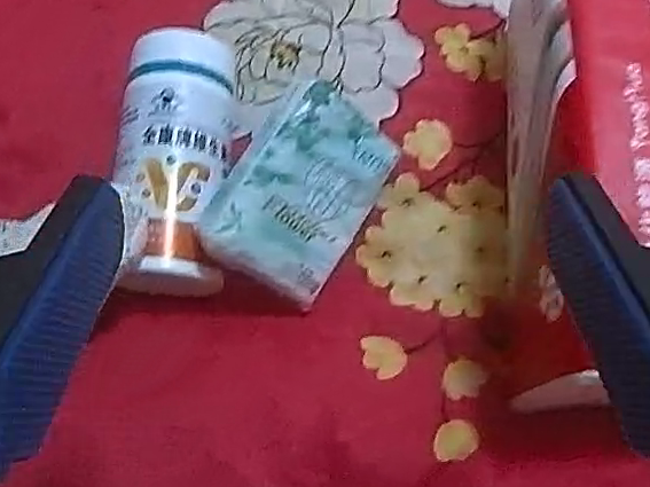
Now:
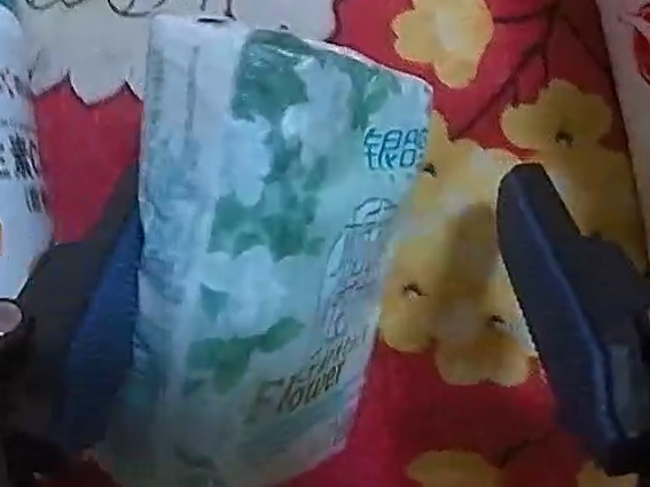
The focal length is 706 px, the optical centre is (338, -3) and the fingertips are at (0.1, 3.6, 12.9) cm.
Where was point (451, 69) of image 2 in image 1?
[426, 160]
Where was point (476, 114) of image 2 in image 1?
[434, 182]
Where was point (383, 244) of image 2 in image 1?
[350, 193]
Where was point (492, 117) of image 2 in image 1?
[442, 185]
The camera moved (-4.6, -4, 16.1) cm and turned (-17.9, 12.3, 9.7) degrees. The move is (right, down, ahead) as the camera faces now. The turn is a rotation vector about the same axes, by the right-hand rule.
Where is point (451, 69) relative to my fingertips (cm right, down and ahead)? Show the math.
In image 1: (426, 160)
Lens distortion: small
Corrected for the turn = (426, 160) rotated by (17.9, -12.3, -9.7) degrees = (280, -67)
Disparity in x = 280 − 451 = -171 px
Pixels from centre = 280 − 338 = -58 px
Depth = (focal length × move right − pixels from centre × move ahead) ÷ disparity = (706 × (-4.6) − (-58) × 16.1) ÷ (-171) = (-3247.6 − (-933.8)) ÷ (-171) = -2313.8 ÷ (-171) = 13.5 cm
Right of the camera = (x − centre x) × depth ÷ focal length = (451 − 338) × 13.5 ÷ 706 = 2.2 cm
Down from the camera = (y − centre y) × depth ÷ focal length = (69 − (-3)) × 13.5 ÷ 706 = 1.4 cm
Offset = (right, down, depth) − fingertips = (2.2, 1.4, 13.5) − (0.1, 3.6, 12.9) = (2.1, -2.2, 0.6) cm
Between the fingers? no
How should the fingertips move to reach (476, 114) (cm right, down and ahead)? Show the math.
In image 1: (434, 182)
Lens distortion: small
Corrected for the turn = (434, 182) rotated by (17.9, -12.3, -9.7) degrees = (291, -48)
Disparity in x = 291 − 476 = -185 px
Pixels from centre = 291 − 338 = -47 px
Depth = (focal length × move right − pixels from centre × move ahead) ÷ disparity = (706 × (-4.6) − (-47) × 16.1) ÷ (-185) = (-3247.6 − (-756.7)) ÷ (-185) = -2490.9 ÷ (-185) = 13.5 cm
Right of the camera = (x − centre x) × depth ÷ focal length = (476 − 338) × 13.5 ÷ 706 = 2.6 cm
Down from the camera = (y − centre y) × depth ÷ focal length = (114 − (-3)) × 13.5 ÷ 706 = 2.2 cm
Offset = (right, down, depth) − fingertips = (2.6, 2.2, 13.5) − (0.1, 3.6, 12.9) = (2.5, -1.4, 0.6) cm
Between the fingers? maybe
